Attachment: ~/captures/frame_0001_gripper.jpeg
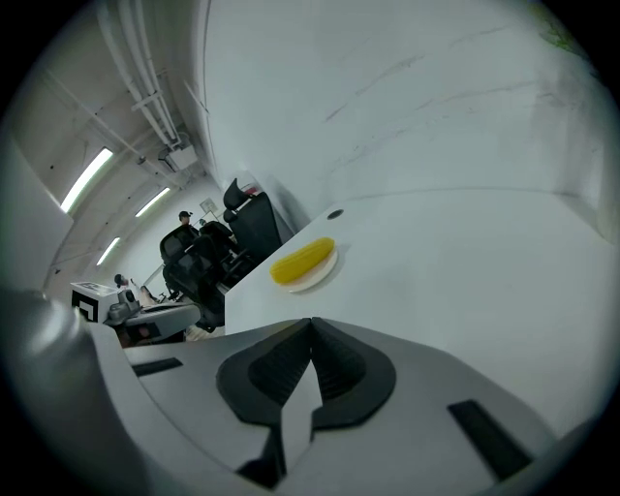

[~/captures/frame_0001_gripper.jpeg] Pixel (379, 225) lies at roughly 34 cm from the camera.
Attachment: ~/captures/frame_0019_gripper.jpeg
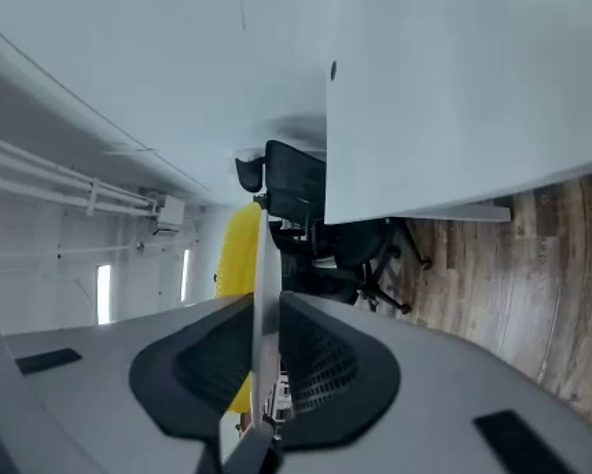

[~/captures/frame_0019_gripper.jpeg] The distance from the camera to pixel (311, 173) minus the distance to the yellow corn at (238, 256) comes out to 118 cm.
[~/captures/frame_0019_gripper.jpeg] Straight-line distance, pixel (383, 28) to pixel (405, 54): 11 cm.
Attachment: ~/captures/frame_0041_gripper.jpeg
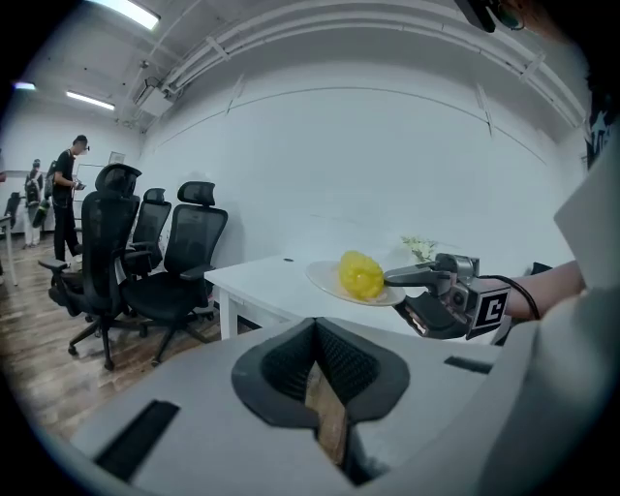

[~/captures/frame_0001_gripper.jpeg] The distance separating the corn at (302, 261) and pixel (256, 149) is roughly 106 cm.
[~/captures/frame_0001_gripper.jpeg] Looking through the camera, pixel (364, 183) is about 51 cm away.
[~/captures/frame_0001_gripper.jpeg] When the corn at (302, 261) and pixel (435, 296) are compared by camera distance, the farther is the corn at (302, 261).
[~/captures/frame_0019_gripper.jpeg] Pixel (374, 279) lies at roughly 167 cm from the camera.
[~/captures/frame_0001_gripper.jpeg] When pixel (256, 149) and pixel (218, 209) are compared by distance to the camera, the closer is pixel (256, 149).
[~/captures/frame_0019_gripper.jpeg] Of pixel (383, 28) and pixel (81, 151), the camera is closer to pixel (383, 28).
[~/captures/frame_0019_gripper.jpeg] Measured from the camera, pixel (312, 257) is 149 cm away.
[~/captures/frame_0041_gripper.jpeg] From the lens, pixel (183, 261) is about 97 cm away.
